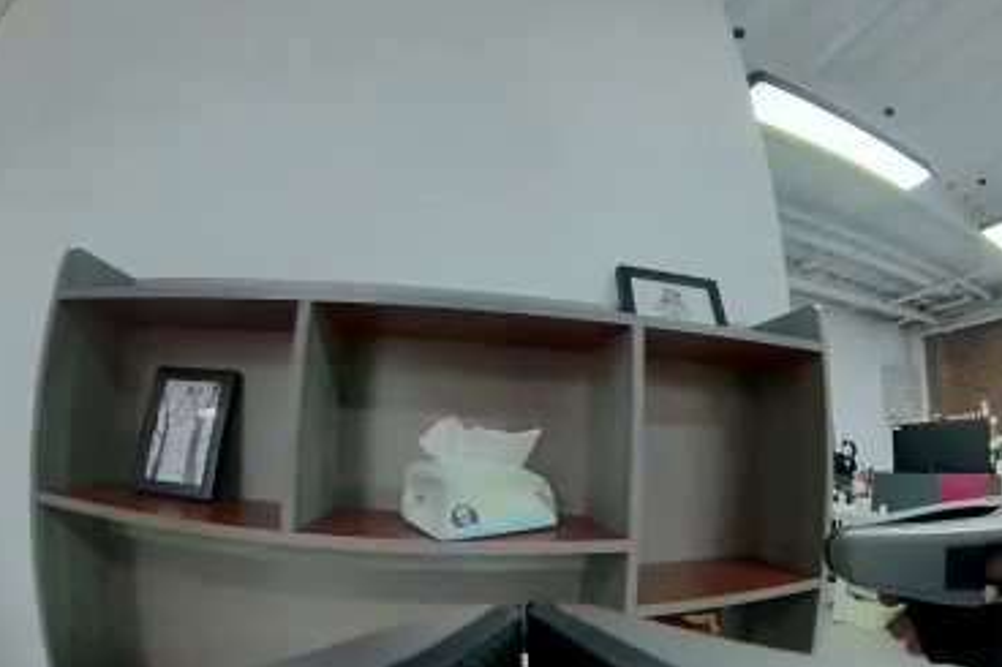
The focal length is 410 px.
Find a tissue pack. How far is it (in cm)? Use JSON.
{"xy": [477, 485], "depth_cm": 35.4}
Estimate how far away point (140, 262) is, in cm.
42.1
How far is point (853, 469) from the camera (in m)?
2.550
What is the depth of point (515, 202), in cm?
50.5
